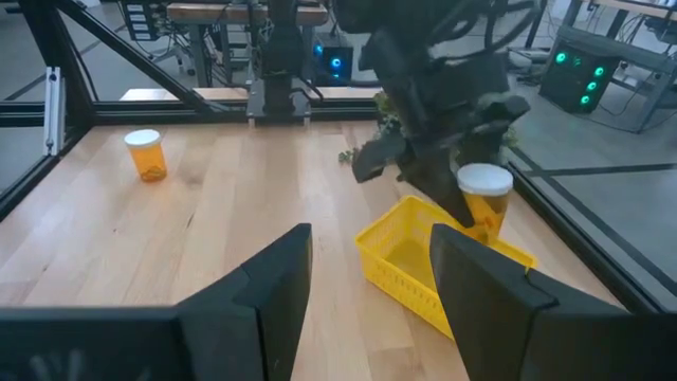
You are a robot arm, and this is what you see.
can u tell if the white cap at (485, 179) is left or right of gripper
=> right
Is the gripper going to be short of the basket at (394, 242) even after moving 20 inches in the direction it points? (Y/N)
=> N
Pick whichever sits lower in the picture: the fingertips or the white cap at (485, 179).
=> the fingertips
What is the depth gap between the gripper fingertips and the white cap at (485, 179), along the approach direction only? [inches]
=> 7.2 inches
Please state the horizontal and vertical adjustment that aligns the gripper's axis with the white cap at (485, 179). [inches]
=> right 4.5 inches, down 1.5 inches
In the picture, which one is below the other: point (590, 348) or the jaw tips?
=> point (590, 348)
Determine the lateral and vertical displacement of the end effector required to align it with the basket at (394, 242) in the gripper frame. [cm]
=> right 5.5 centimetres, down 14.5 centimetres
